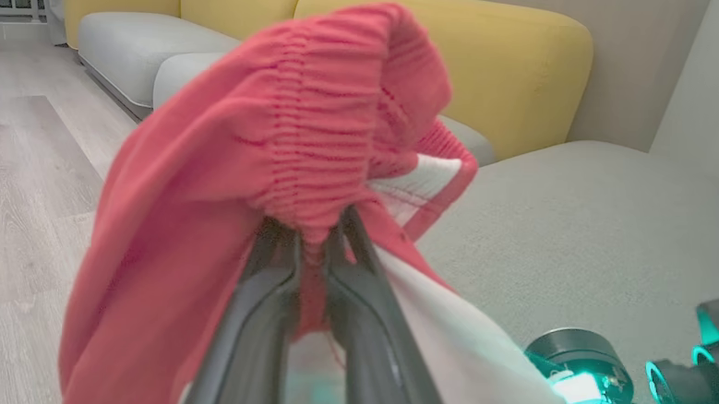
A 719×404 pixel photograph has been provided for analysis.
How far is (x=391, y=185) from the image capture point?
0.12 metres

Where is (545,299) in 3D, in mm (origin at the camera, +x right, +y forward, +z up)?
(218, 565, -114)

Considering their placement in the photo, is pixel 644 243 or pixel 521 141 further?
pixel 521 141

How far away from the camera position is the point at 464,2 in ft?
4.43

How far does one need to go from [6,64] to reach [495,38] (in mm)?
2710

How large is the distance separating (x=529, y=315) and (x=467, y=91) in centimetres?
93.8

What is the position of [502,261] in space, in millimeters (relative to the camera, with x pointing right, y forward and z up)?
(187, 621, -76)

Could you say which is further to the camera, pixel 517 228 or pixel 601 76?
pixel 601 76

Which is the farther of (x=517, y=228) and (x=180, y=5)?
(x=180, y=5)

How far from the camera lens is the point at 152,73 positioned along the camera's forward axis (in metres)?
1.68

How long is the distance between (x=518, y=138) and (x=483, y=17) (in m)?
0.37

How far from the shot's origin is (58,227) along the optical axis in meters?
1.13

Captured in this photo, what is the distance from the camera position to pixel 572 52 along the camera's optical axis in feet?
4.08

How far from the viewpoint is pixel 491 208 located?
2.465 ft

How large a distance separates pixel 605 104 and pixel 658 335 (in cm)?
97.5

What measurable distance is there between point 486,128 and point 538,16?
0.33 m

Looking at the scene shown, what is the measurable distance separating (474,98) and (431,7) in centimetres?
33.9

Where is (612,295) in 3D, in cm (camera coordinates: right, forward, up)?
(30.9, 58.7, -11.4)

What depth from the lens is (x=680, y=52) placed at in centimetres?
126.6

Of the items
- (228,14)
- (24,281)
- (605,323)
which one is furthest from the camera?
(228,14)

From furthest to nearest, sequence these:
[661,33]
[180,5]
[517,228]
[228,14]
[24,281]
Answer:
[180,5] > [228,14] > [661,33] > [24,281] > [517,228]

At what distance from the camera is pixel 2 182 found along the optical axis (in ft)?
4.17

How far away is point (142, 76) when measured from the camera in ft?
5.62
